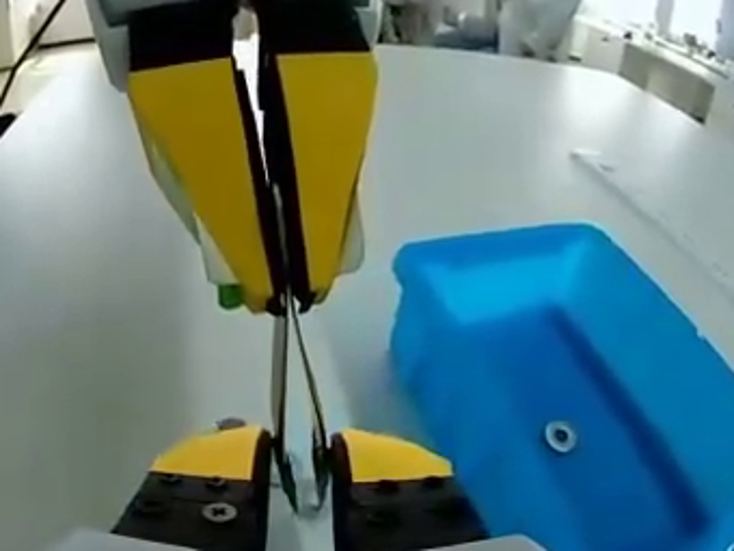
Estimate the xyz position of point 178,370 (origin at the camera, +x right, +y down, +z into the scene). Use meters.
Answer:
(-0.079, 0.043, 0.181)

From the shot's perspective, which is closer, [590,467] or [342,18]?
[342,18]

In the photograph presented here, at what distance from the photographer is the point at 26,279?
0.199 meters

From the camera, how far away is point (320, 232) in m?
0.077

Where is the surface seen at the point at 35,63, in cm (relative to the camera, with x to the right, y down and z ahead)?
(-264.4, -166.3, 265.6)

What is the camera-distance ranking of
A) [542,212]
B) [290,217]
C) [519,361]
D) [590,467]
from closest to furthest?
[290,217]
[590,467]
[519,361]
[542,212]

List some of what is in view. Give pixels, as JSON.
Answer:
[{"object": "tweezers", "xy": [283, 387]}]

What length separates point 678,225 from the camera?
352mm

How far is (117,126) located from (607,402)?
1.421ft

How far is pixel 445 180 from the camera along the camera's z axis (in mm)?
349

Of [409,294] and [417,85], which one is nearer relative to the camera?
[409,294]

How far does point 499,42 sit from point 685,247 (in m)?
1.947

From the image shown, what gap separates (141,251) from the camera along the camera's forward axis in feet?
0.771

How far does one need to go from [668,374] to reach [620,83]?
944 millimetres

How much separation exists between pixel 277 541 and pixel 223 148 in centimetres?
12.8

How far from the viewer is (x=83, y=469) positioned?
0.442ft

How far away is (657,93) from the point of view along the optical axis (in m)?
2.301

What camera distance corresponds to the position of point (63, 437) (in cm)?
14.2
